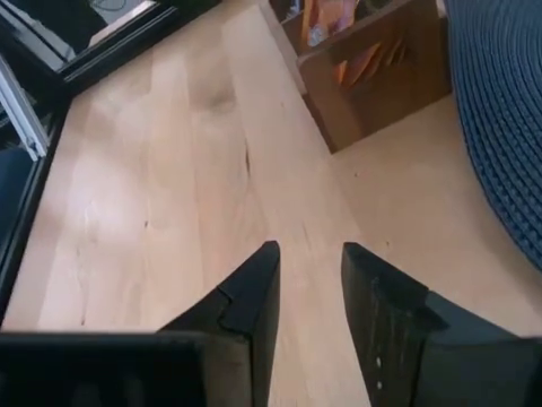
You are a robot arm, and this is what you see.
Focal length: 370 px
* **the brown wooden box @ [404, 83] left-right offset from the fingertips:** Right 57 mm.
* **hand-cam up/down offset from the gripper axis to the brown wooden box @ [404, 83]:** Up 47 mm.
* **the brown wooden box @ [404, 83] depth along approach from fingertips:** 114 mm.
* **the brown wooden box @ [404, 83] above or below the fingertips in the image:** Above.
